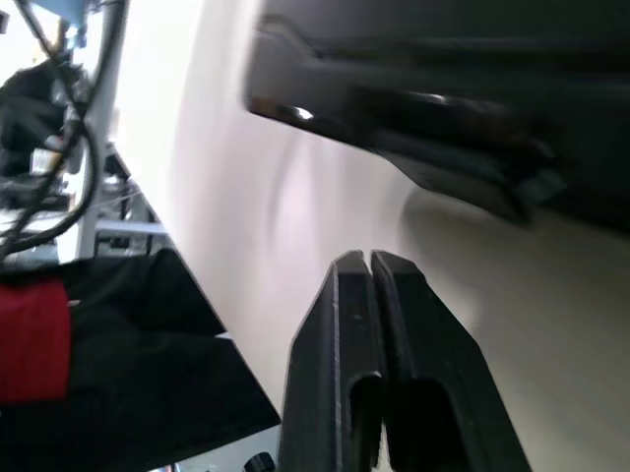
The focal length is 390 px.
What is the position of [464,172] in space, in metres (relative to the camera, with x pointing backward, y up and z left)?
(-0.063, 0.010, -0.025)

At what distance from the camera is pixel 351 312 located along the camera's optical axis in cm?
6.8

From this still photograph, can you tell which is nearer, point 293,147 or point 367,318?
point 367,318

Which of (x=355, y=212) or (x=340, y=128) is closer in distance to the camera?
(x=340, y=128)

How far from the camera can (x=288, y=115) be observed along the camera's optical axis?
0.085 m

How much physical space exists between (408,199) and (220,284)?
0.115 meters

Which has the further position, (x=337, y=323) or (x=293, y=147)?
(x=293, y=147)

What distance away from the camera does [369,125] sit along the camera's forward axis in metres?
0.071

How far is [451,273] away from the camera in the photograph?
0.310 ft

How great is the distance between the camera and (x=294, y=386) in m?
0.060

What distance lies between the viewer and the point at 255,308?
162mm

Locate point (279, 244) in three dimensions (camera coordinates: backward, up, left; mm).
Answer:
(-152, -3, 12)

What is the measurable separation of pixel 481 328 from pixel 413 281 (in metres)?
0.028

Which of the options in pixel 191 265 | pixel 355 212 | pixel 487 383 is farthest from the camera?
pixel 191 265

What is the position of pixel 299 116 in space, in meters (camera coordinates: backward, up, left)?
(-0.082, 0.025, 0.002)

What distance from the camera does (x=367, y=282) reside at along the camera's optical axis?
0.247ft

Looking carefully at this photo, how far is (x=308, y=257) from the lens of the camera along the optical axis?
138 mm

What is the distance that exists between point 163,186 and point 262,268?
15.4cm

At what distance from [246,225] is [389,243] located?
0.080 metres

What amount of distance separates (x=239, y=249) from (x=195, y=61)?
13.6 cm

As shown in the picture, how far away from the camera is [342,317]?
0.067 metres

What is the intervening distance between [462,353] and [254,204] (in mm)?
121

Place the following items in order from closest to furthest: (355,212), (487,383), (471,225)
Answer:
1. (487,383)
2. (471,225)
3. (355,212)
